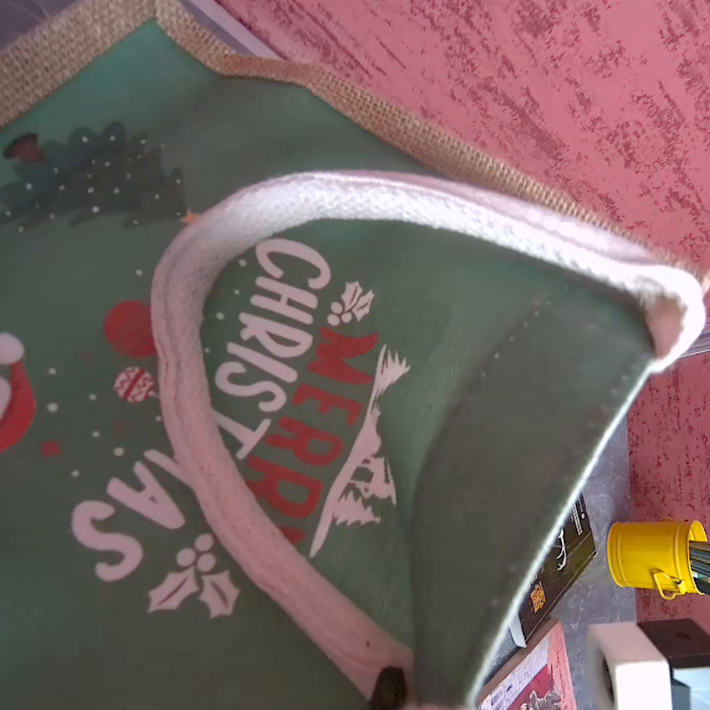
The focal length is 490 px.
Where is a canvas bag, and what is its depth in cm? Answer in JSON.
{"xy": [72, 622], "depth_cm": 11.2}
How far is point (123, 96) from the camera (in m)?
0.185
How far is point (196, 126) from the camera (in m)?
0.181
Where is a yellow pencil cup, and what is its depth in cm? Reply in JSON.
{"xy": [647, 547], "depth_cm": 69.7}
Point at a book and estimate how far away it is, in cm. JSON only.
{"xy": [575, 541], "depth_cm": 64.7}
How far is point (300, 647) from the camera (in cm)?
11.5
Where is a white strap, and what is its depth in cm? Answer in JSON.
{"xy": [297, 199], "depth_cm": 14.1}
